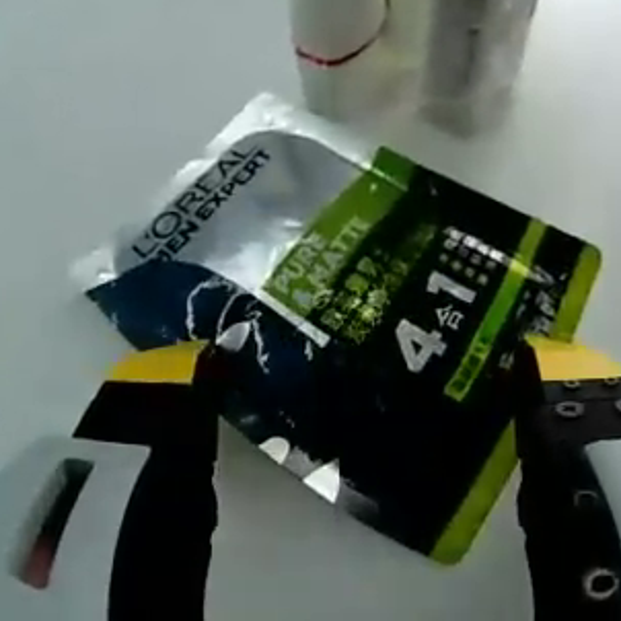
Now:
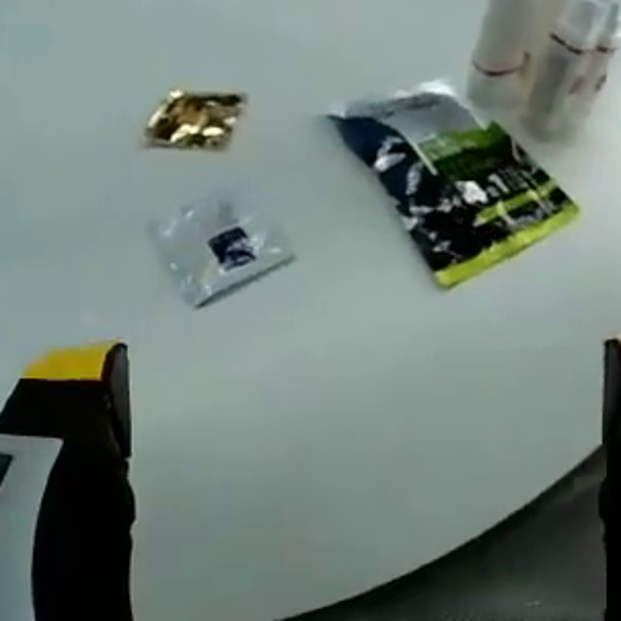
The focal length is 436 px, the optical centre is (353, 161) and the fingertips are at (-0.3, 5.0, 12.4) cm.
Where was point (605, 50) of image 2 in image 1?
out of view
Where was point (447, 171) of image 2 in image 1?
[345, 321]
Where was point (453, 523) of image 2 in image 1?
out of view
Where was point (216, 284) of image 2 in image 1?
out of view
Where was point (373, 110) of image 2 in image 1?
[156, 236]
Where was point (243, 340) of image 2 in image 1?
out of view
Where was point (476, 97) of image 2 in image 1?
[325, 110]
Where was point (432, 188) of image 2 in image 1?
[334, 383]
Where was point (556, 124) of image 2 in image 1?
[486, 102]
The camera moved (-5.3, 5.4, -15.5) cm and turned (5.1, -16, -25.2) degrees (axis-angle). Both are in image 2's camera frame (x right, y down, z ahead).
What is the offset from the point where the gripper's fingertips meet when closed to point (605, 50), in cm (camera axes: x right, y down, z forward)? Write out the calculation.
Same point in image 1: out of view, so can't triangulate
Depth ≈ 26.8 cm
Right of the camera ≈ 18.1 cm
Down from the camera ≈ -7.9 cm
Offset = (right, down, depth) - fingertips = (18.1, -7.9, 26.8) - (-0.3, 5.0, 12.4) = (18.4, -12.9, 14.4) cm
Between the fingers? no
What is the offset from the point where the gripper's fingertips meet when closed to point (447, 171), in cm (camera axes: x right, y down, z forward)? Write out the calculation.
Same point in image 1: (345, 321)
Lens distortion: small
Corrected for the turn = (345, 321) rotated by (-5.1, 16, 25.2) degrees = (386, 375)
Parallax in y = 375 - 171 = 204 px
Pixels from centre = 375 - 161 = 214 px
Depth = (focal length × move down - pixels from centre × move ahead) / parallax = (436 × 5.4 - 214 × (-15.5)) / 204 = (2354.4 - (-3317)) / 204 = 5671.4 / 204 = 27.8 cm
Right of the camera = (x - centre x) × depth / focal length = (447 - 353) × 27.8 / 436 = 6.0 cm
Down from the camera = (y - centre y) × depth / focal length = (171 - 161) × 27.8 / 436 = 0.6 cm
Offset = (right, down, depth) - fingertips = (6.0, 0.6, 27.8) - (-0.3, 5.0, 12.4) = (6.3, -4.4, 15.4) cm
Between the fingers? no
